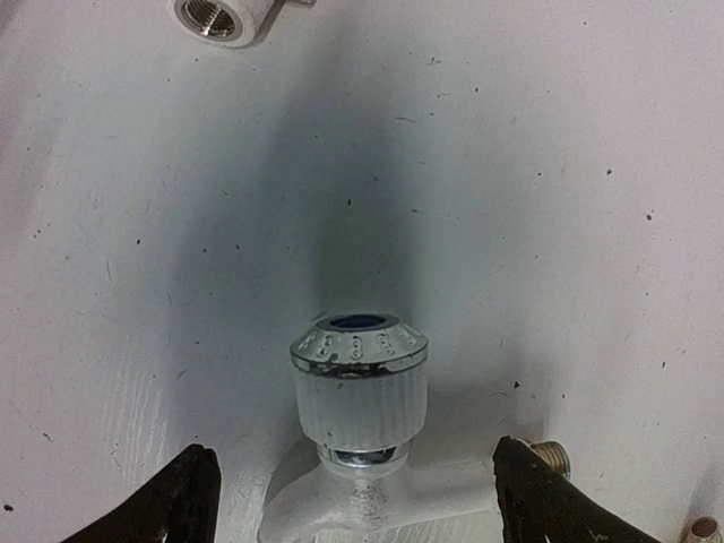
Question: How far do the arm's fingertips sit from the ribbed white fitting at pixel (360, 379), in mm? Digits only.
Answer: 25

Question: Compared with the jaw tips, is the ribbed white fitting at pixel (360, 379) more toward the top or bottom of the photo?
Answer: top

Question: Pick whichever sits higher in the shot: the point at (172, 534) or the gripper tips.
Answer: the gripper tips

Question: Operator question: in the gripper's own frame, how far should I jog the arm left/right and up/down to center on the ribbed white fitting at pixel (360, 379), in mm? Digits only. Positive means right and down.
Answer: (-1, -24)

